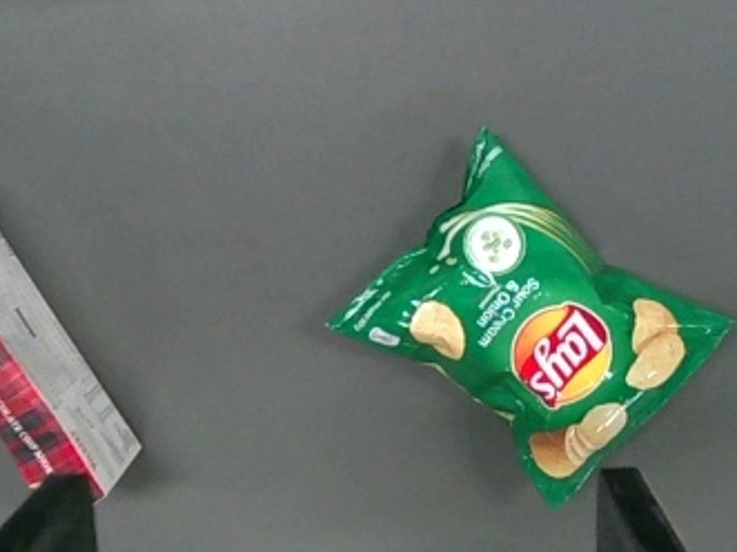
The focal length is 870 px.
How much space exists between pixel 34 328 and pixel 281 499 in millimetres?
211

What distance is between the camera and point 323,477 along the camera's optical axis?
2.089 ft

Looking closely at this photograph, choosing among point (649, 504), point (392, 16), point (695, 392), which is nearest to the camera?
point (649, 504)

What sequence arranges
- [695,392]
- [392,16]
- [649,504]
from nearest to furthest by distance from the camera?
[649,504] < [392,16] < [695,392]

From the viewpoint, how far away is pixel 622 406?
54.7 cm

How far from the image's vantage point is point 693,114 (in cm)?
56.9

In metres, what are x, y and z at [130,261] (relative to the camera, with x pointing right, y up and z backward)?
(-0.166, 0.011, -0.611)

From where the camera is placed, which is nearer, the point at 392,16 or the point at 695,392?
the point at 392,16

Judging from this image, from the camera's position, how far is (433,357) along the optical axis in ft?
1.86

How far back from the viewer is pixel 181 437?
63.6cm

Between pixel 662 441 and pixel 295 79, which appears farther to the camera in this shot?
pixel 662 441

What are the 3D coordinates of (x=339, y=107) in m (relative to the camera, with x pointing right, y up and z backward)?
(-0.019, 0.115, -0.581)

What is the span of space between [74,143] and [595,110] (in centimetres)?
35.7

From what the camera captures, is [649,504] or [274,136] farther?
[274,136]

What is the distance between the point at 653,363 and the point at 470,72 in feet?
0.73

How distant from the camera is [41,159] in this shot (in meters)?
0.60

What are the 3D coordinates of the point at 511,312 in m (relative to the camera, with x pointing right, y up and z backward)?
(0.087, -0.022, -0.527)

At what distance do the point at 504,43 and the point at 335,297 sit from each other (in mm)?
209

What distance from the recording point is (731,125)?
0.57 metres

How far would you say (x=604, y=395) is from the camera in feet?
1.77

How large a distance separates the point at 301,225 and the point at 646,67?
0.847 feet

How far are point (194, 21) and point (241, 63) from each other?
42 mm

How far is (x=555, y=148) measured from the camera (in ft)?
1.90
